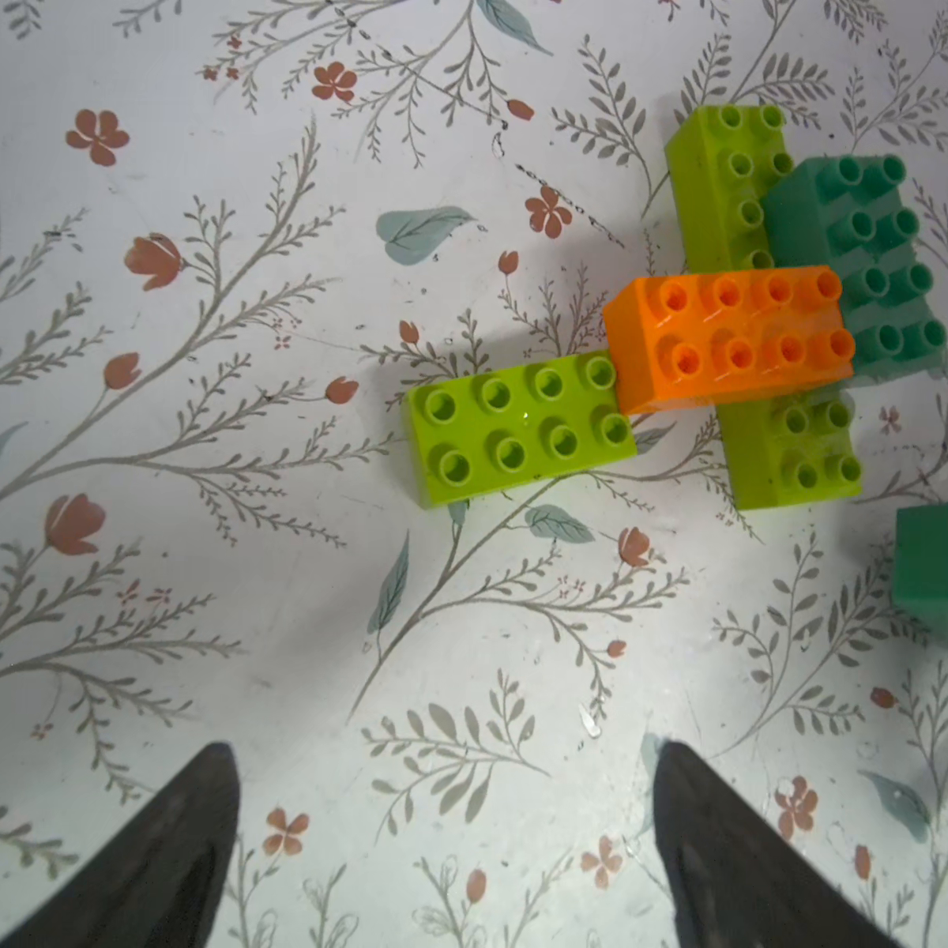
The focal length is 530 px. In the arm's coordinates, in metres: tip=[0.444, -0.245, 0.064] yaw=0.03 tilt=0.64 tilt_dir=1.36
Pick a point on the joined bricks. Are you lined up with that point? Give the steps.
Joined bricks: pixel (724, 337)
Where the gripper would land, going straight down: (419, 686)
Error right in the image ≈ 0.086 m
Error up in the image ≈ 0.093 m
Image right, in the arm's axes = (cos(yaw), sin(yaw)) = (cos(0.03), sin(0.03)) = (1.000, 0.030)
Image up, in the arm's axes = (-sin(yaw), cos(yaw)) = (-0.030, 1.000)
Move = error right × image right + error up × image up = 0.086 × (1.000, 0.030) + 0.093 × (-0.030, 1.000) = (0.083, 0.096) m
New position = tip + move = (0.444, -0.245) + (0.083, 0.096) = (0.527, -0.149) m
Distance to move = √(0.083² + 0.096²) = 0.127 m
Lined up (within 0.02 m)? 0.127 ≥ 0.02, so no
